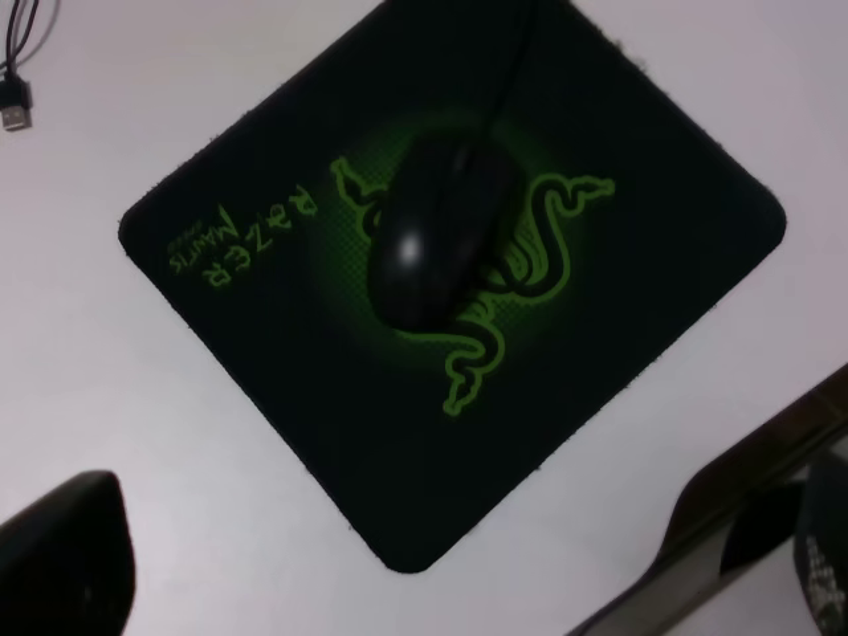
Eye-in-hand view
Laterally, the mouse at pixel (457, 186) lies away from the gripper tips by 11 mm right.
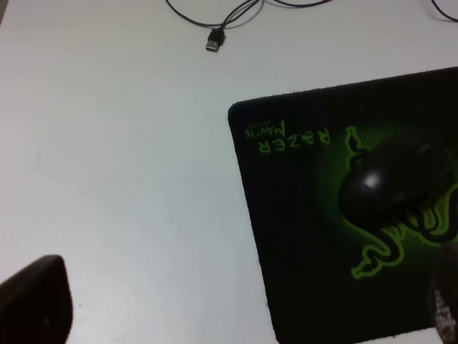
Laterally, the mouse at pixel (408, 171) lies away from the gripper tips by 143 mm right.
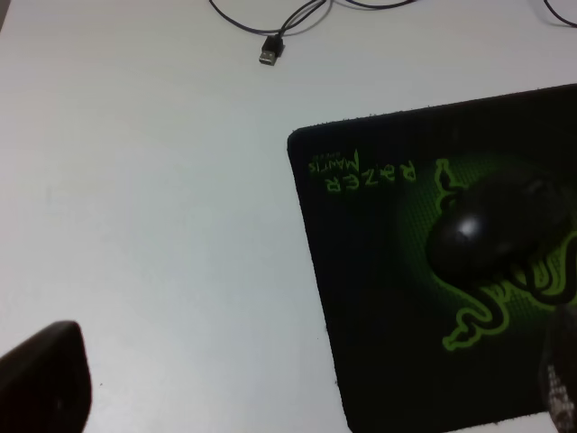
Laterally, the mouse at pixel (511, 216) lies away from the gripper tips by 141 mm right.
